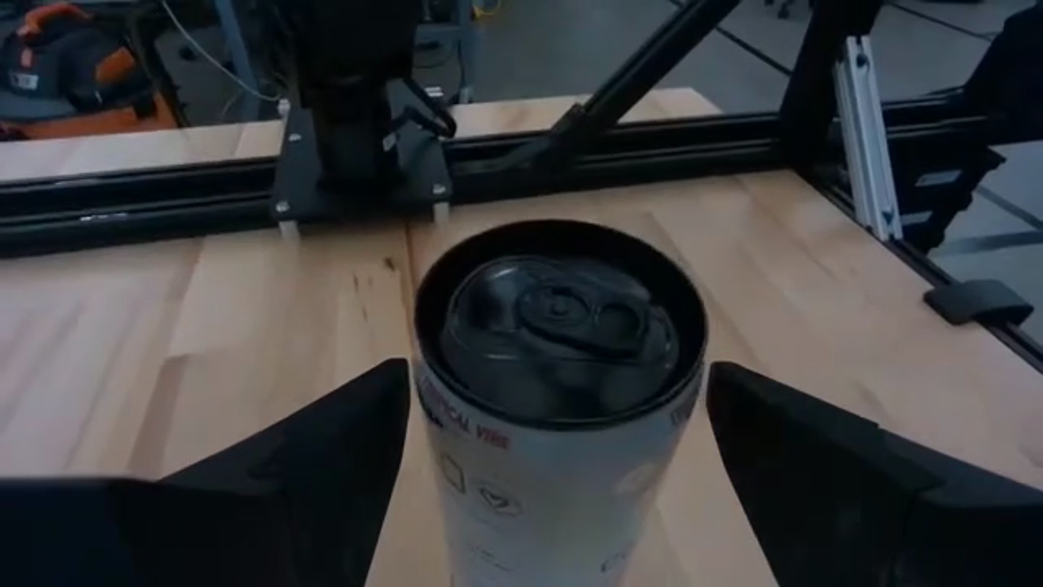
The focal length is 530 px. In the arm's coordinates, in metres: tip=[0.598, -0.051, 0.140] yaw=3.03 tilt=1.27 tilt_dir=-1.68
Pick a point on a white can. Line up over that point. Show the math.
White can: pixel (561, 406)
Going straight down, the gripper lands at: (573, 390)
Offset right in the image ~ -0.005 m
Offset up in the image ~ -0.020 m
Image right, in the arm's axes = (cos(yaw), sin(yaw)) = (cos(3.03), sin(3.03)) = (-0.994, 0.111)
Image up, in the arm's axes = (-sin(yaw), cos(yaw)) = (-0.111, -0.994)
Move = offset right * image right + offset up * image up = -0.005 * (-0.994, 0.111) + (-0.020) * (-0.111, -0.994) = (0.007, 0.019) m
New position = tip + move = (0.598, -0.051) + (0.007, 0.019) = (0.605, -0.032) m
Distance to move = sqrt(0.007**2 + 0.019**2) = 0.02025 m
Lined up already (within 0.02 m)? 0.02025 >= 0.02, so no
